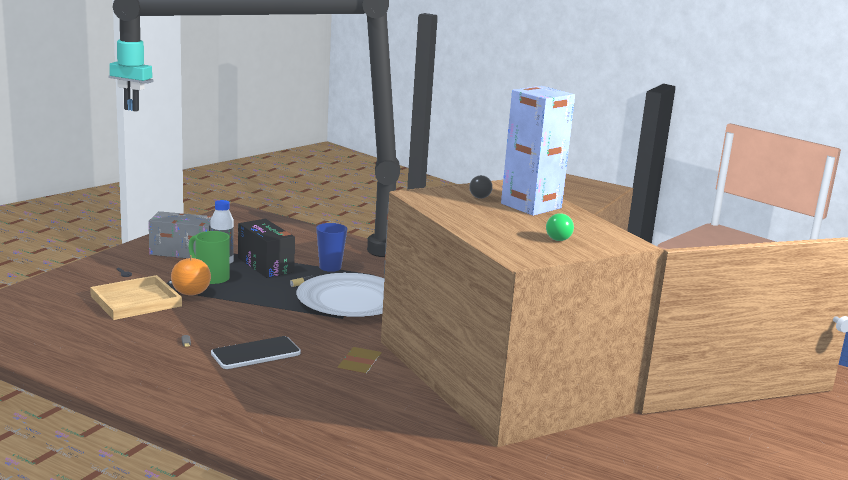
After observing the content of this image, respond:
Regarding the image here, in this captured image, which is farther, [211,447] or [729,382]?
[729,382]

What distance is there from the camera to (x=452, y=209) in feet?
5.559

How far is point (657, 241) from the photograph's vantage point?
494.1 cm

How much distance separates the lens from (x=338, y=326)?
1907 millimetres

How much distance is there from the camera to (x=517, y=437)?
1563 mm

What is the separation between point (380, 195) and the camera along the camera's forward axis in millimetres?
2218

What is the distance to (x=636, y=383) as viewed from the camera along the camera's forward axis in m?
1.654

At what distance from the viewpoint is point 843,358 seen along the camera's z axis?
2579mm

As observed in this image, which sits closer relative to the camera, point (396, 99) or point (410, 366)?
point (410, 366)

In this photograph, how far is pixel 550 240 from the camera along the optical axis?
1.585 metres

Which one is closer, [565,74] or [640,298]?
[640,298]

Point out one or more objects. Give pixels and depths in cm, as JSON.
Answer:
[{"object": "card", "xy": [359, 360], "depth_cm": 178.3}, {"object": "plate", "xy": [344, 294], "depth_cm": 203.5}]

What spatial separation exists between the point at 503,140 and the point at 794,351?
149.42 inches

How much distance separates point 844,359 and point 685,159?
227.3cm

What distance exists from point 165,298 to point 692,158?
3.288 m

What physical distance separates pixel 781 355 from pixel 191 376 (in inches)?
38.77

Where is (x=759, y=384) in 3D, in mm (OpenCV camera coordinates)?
(566, 244, 1731)

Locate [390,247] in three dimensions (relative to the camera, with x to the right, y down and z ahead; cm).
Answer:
(-5.8, 1.3, 178.0)
